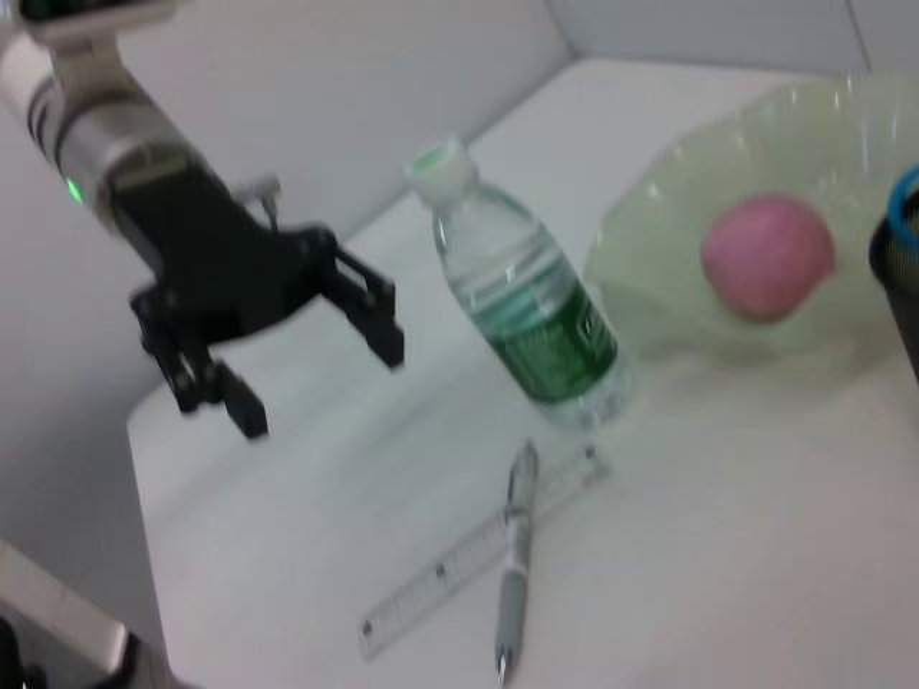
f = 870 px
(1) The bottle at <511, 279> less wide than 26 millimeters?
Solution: no
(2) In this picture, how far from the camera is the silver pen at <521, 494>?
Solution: about 460 millimeters
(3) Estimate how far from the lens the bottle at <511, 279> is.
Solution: about 429 millimeters
